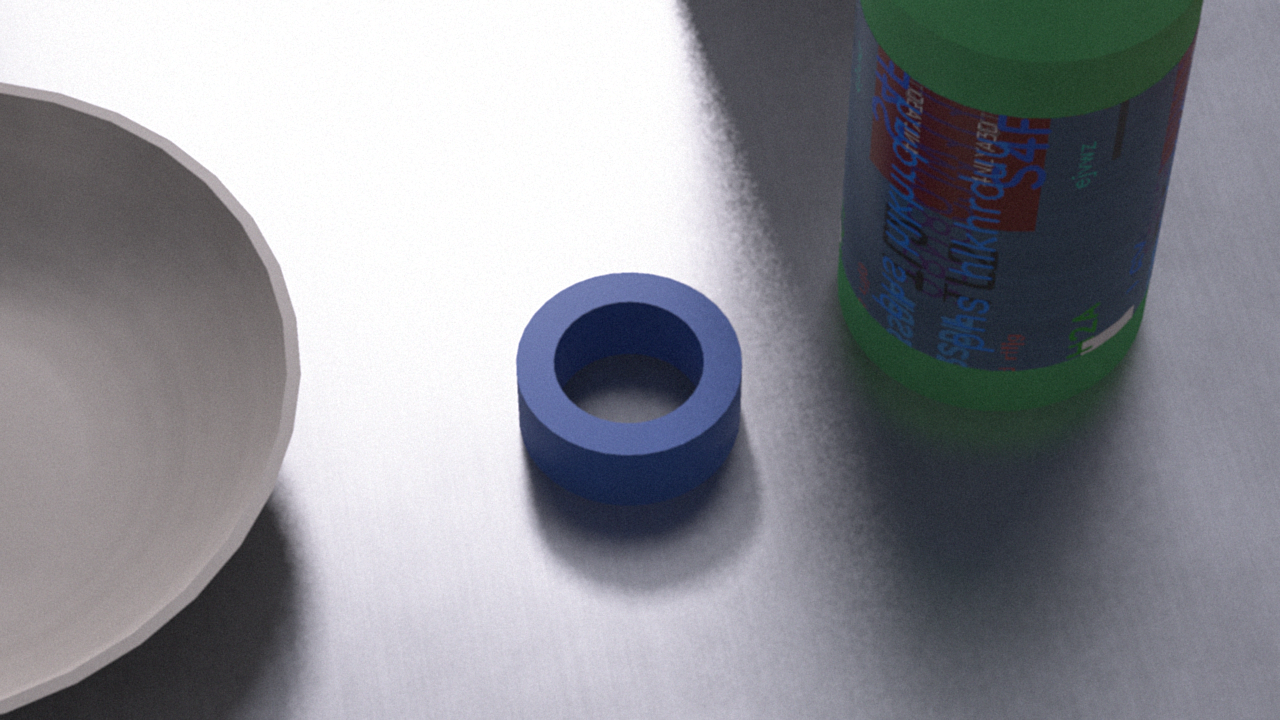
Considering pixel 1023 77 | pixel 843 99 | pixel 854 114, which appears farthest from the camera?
pixel 843 99

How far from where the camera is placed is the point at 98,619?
27.54 inches

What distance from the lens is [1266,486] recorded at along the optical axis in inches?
28.86

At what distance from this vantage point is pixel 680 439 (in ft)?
2.354

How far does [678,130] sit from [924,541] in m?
0.124

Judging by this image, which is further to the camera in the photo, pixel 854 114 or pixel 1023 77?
pixel 854 114

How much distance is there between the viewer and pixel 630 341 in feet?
2.463

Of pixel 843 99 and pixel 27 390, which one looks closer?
pixel 27 390

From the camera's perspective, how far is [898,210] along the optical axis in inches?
27.77

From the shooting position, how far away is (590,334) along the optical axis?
29.31 inches

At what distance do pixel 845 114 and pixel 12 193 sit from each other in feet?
0.625

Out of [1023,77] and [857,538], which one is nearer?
[1023,77]

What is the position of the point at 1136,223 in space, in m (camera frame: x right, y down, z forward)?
(0.102, -0.028, 0.708)

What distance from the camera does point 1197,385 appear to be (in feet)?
2.457

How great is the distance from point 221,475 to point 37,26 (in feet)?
0.497

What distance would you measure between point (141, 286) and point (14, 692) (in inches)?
4.37

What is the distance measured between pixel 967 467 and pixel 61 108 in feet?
0.698

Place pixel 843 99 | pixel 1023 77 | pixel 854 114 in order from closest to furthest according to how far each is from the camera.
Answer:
pixel 1023 77, pixel 854 114, pixel 843 99

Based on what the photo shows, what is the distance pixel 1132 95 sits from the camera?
0.668 m

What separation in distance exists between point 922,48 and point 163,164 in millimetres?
180

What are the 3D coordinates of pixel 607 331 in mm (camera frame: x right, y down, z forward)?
(-7, -6, 746)

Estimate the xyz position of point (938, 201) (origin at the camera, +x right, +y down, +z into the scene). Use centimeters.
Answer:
(6.0, -3.2, 69.4)

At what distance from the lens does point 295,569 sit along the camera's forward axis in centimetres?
72.2
